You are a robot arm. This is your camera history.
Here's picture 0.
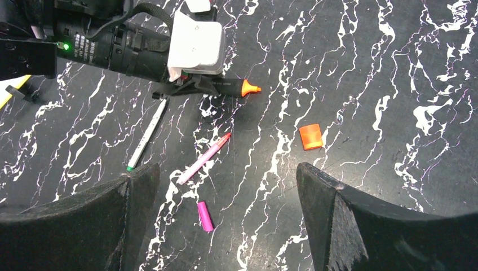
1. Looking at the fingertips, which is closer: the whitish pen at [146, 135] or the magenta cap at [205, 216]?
The magenta cap
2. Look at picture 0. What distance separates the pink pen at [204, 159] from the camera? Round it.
36 centimeters
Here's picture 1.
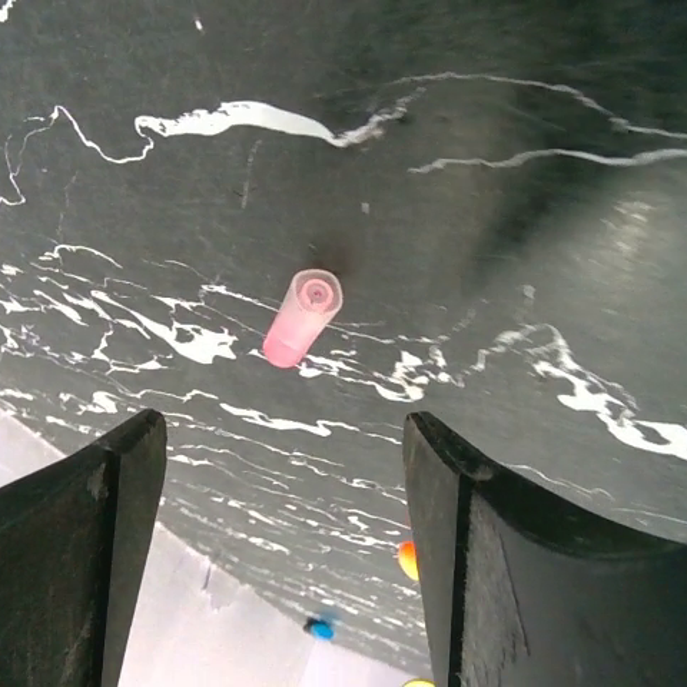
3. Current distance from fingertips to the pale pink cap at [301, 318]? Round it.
3 centimeters
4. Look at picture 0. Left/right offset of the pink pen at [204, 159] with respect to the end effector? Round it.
4 centimeters to the left
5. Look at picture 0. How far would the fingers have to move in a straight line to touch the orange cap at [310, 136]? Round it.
21 centimeters
